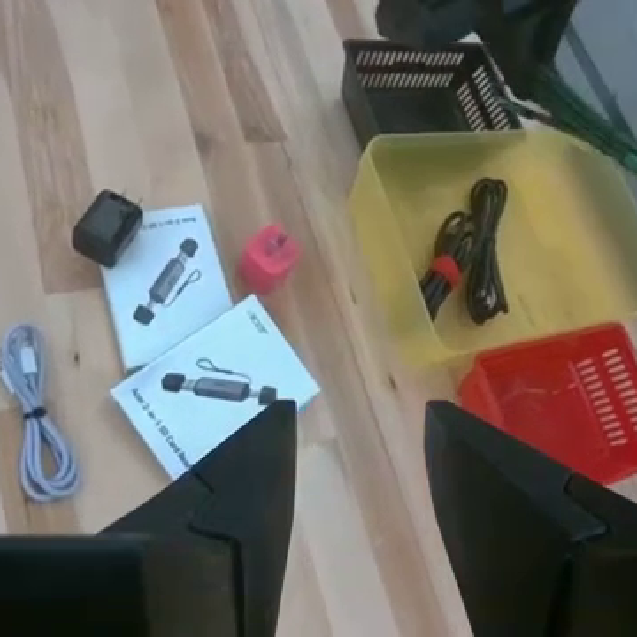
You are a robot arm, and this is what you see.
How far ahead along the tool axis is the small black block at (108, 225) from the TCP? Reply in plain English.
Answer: Along where the gripper points, the separation between its tips and the small black block at (108, 225) is 11.1 in.
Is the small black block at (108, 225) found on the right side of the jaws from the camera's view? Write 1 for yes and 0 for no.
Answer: 0
